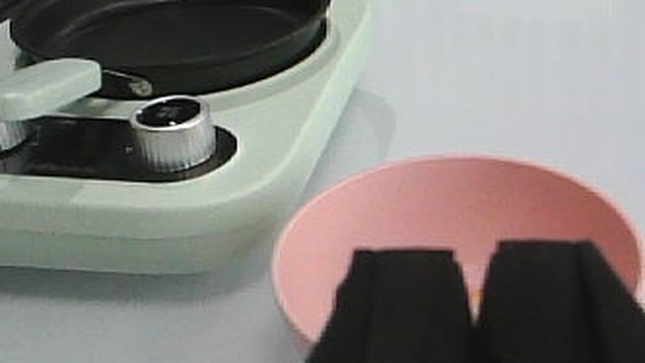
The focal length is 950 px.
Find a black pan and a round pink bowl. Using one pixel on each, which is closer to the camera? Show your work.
Black pan: at (206, 22), depth: about 54.6 cm
Round pink bowl: at (461, 204), depth: about 39.0 cm
Comparison: 39.0 < 54.6
Closer to the camera: round pink bowl
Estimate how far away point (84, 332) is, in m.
0.390
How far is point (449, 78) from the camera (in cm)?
60.6
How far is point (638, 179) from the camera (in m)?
0.492
